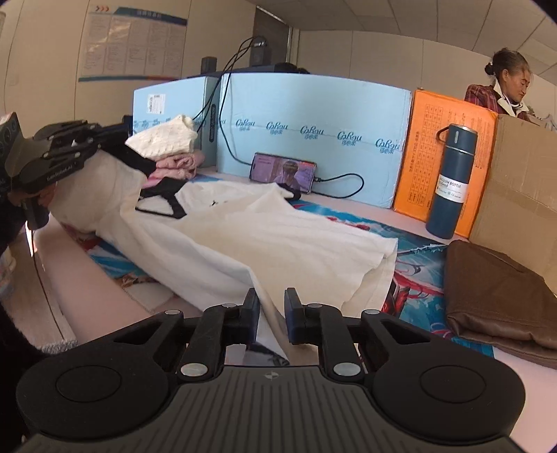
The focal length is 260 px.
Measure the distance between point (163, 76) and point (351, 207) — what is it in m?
2.622

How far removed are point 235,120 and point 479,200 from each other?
0.619m

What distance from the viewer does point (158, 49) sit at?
6.573 feet

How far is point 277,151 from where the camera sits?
618 millimetres

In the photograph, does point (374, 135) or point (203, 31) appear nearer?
point (374, 135)

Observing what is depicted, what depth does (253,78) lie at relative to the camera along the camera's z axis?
570 millimetres

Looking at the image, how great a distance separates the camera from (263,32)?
3073mm

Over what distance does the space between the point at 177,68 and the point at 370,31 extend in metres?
3.116

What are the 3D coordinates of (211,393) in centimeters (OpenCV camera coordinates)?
(-1.3, 3.5, 4.8)

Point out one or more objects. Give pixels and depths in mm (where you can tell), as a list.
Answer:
- folded brown garment [497,296]
- blue flask [452,181]: 394 mm
- phone [283,172]: 608 mm
- cardboard box [522,195]

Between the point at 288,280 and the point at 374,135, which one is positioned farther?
the point at 374,135

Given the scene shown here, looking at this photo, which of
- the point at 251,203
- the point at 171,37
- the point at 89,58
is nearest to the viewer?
the point at 251,203

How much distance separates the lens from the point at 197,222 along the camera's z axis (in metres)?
0.367

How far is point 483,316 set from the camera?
18.2cm

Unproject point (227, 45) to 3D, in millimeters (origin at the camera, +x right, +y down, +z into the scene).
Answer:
(-529, -2401, 2678)

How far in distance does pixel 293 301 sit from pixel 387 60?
14.713 feet

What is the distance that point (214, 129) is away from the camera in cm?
73.8

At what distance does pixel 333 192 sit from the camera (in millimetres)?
595
